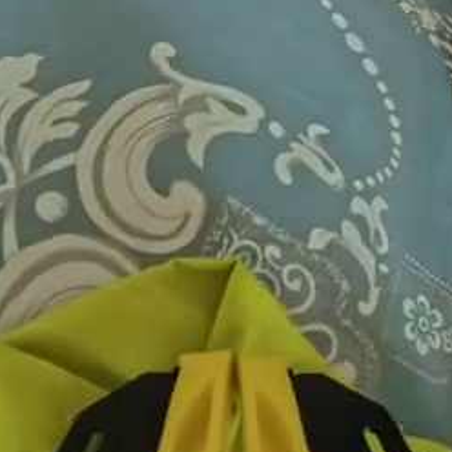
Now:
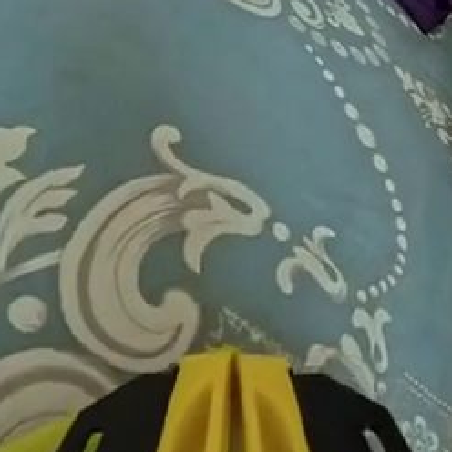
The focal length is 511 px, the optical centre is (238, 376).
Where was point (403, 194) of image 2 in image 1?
[396, 94]
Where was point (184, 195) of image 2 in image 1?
[184, 101]
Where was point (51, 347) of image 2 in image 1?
[75, 233]
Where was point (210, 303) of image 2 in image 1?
[214, 193]
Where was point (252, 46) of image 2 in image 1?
out of view
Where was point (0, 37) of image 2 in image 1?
out of view
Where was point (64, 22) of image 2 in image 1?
out of view
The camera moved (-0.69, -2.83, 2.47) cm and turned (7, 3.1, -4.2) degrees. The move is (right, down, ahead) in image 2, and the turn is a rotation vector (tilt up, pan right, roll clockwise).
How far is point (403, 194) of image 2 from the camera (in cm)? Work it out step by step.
Match in image 1: (396, 94)
Lens distortion: too large to triangulate
Depth ≈ 34.8 cm
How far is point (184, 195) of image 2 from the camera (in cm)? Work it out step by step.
Match in image 1: (184, 101)
Lens distortion: too large to triangulate
Depth ≈ 22.8 cm
